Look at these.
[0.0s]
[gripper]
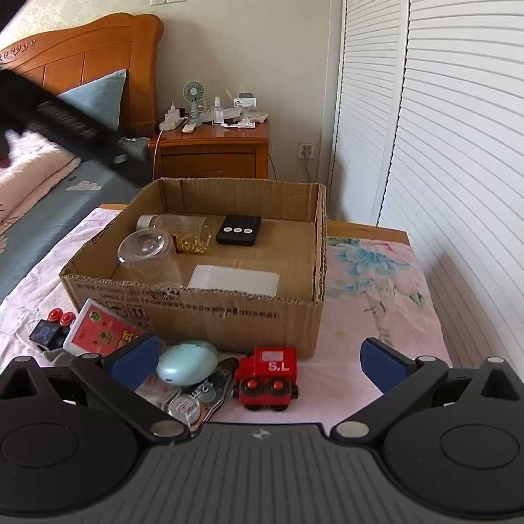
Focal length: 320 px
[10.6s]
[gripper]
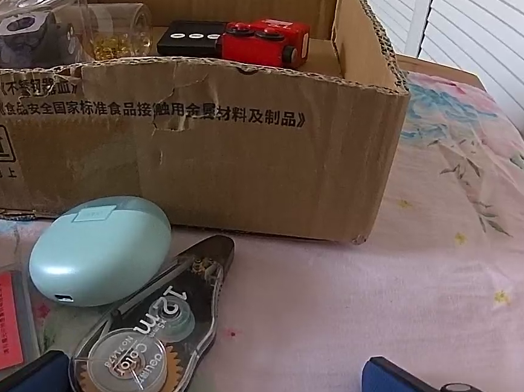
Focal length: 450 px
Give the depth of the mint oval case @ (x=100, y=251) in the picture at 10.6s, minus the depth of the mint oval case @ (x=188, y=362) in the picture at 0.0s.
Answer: -9.7 cm
